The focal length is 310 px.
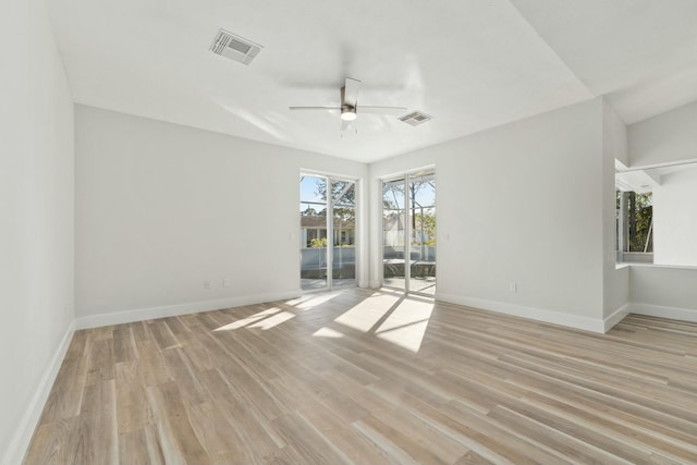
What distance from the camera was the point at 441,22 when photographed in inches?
99.4

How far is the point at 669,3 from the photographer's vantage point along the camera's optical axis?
2381 millimetres

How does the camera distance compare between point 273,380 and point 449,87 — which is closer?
point 273,380

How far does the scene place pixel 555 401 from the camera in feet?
7.32

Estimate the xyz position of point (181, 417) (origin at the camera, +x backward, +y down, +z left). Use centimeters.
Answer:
(-204, 121, 109)

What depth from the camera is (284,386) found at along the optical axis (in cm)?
248

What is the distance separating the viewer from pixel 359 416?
205cm

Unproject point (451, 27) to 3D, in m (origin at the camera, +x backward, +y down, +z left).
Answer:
(-2.59, -1.69, -0.85)

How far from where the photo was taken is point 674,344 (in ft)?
11.1

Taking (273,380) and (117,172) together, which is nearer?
(273,380)

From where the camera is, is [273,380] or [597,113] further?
[597,113]

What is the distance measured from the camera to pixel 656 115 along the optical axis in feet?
14.8

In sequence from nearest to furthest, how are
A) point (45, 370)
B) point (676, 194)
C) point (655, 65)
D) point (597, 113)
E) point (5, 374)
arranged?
point (5, 374), point (45, 370), point (655, 65), point (597, 113), point (676, 194)

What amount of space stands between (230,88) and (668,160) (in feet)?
19.7

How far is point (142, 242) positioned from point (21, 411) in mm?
2970

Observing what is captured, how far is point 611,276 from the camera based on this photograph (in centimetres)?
408

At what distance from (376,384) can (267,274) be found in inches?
141

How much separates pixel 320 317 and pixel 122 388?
248cm

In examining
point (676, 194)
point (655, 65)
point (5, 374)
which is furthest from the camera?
point (676, 194)

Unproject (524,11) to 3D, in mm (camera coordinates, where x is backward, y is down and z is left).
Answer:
(-2418, -1706, -1357)

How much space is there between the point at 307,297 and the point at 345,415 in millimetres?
3913

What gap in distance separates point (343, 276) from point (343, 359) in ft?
13.2

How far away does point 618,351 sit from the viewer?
3199mm
